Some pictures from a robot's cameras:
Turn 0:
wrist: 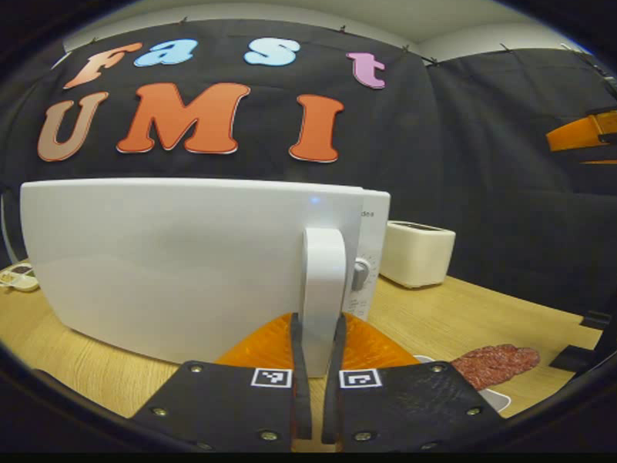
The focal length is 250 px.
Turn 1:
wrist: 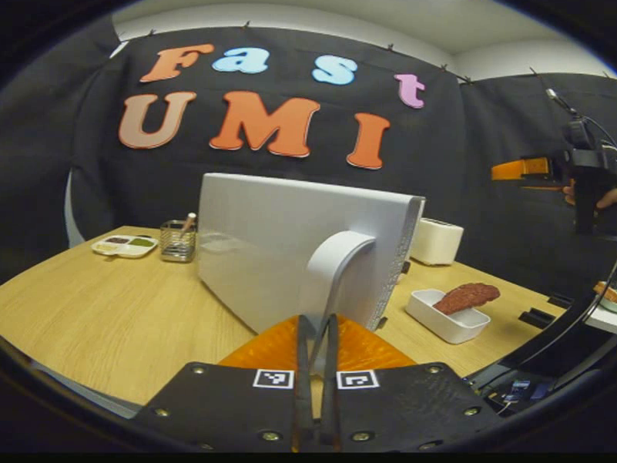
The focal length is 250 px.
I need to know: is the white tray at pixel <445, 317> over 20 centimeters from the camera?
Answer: Yes
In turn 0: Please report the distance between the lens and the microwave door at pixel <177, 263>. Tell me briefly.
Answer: Roughly 14.0 centimeters.
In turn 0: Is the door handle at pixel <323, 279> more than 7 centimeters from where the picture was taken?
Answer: Yes
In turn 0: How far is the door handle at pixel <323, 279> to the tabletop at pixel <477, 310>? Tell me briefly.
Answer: ~38.9 centimeters
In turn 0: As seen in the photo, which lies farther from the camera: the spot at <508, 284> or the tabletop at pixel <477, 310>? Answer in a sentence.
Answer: My answer is the spot at <508, 284>.
